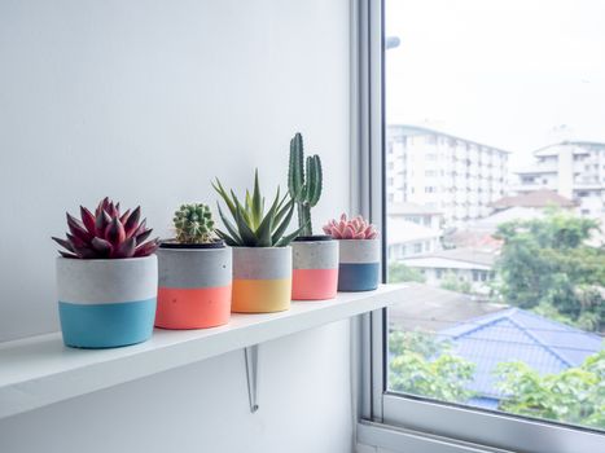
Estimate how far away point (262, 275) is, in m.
0.79
